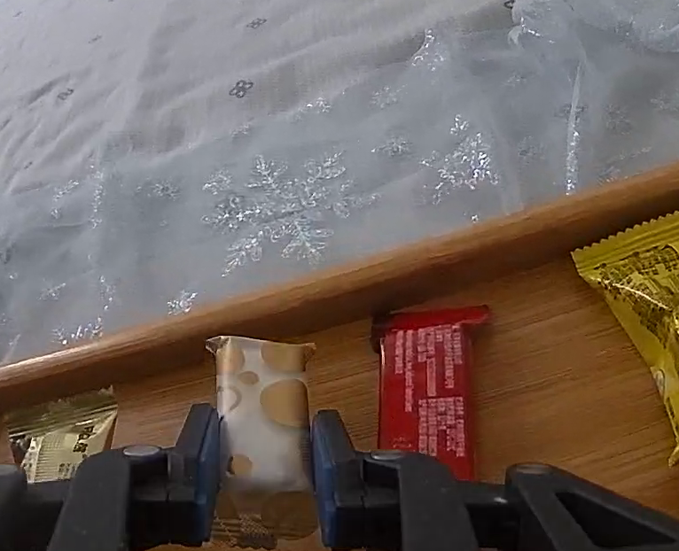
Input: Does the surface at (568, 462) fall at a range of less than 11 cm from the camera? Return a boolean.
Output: False
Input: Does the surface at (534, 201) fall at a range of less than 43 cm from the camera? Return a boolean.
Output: True
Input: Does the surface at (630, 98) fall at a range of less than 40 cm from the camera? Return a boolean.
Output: True
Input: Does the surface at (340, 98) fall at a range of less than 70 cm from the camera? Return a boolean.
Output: True
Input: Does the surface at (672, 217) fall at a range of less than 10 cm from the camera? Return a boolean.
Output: False
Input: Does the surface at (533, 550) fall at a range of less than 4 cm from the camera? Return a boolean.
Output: False
